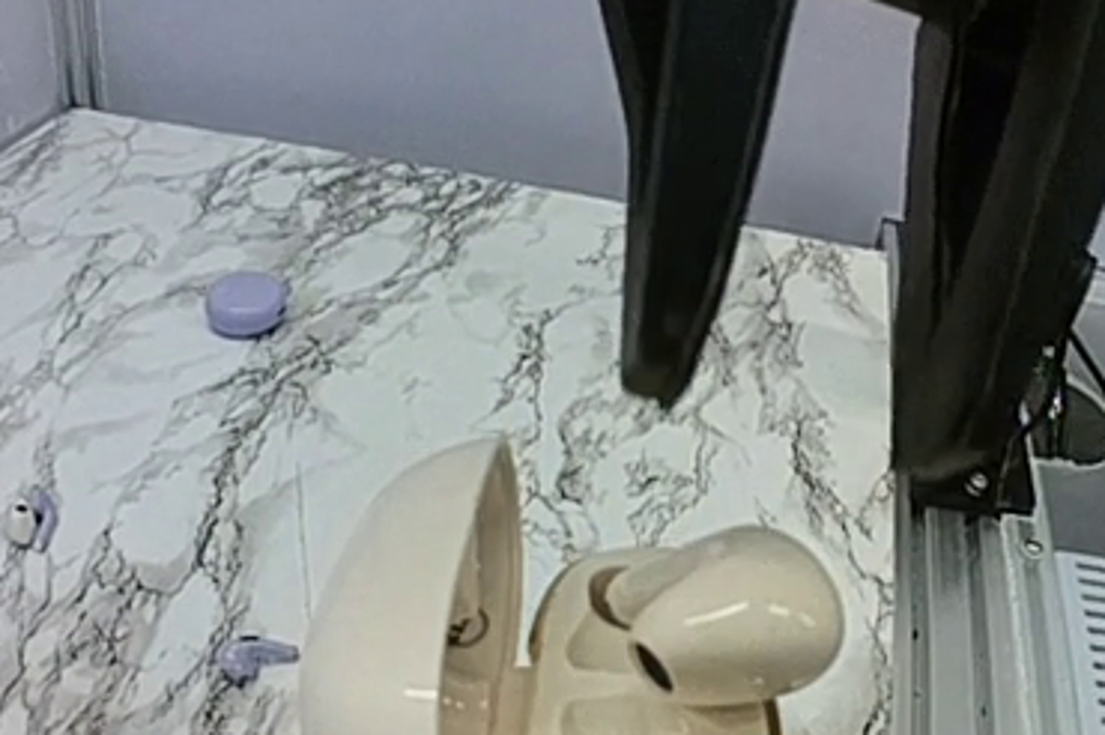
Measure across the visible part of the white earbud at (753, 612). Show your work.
True span ≈ 1.8 cm
Edge pixels: (634, 657), (830, 585)
Apparent span = √((830 − 634)² + (657 − 585)²) = 209 px
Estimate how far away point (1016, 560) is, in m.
0.471
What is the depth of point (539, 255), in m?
0.663
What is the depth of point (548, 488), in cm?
48.1
